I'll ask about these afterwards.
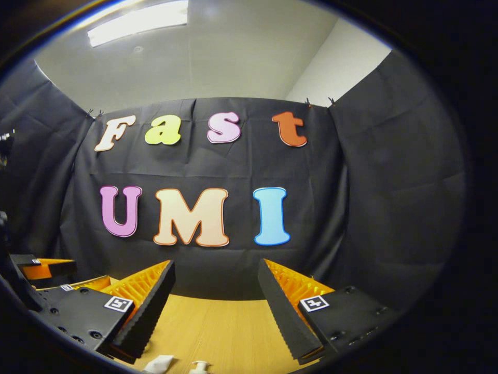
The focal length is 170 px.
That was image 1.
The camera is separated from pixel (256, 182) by eighty-five centimetres.
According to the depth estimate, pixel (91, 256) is sixty centimetres from the camera.
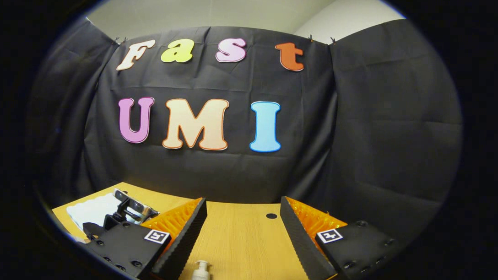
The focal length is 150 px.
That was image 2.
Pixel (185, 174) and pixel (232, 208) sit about thirty-five centimetres from each other.
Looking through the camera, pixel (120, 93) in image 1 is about one hundred seventy-four centimetres away.
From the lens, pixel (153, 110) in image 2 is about seventy-four centimetres away.
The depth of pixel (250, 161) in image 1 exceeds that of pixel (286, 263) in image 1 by fifteen centimetres.
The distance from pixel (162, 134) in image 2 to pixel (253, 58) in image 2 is seventy-nine centimetres.
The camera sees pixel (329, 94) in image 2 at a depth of eighty-two centimetres.
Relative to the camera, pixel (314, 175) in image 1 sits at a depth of eighty-six centimetres.
